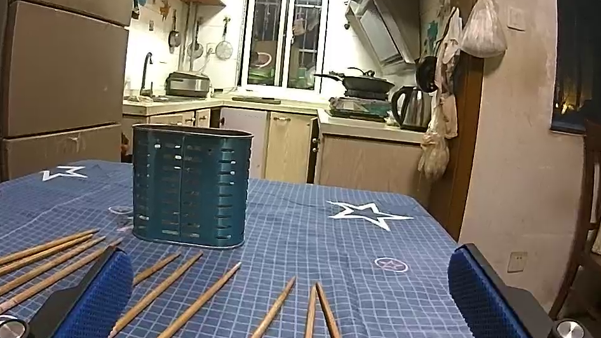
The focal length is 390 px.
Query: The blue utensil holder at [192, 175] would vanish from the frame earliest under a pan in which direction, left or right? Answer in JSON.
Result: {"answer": "right"}
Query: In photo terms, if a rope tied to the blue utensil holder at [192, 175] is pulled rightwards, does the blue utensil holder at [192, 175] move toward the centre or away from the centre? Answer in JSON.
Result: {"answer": "toward the centre"}
